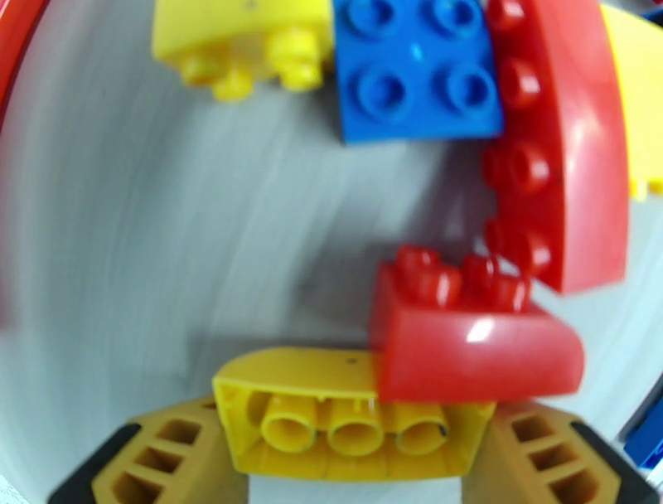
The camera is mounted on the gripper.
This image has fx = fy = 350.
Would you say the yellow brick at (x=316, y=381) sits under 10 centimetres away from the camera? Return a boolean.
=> true
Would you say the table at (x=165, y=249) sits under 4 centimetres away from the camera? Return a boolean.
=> false
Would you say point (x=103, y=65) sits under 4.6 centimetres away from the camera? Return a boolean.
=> false
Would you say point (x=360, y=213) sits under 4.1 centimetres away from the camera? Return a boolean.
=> false
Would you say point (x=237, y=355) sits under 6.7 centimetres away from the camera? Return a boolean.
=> false
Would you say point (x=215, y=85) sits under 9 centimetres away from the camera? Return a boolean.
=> true
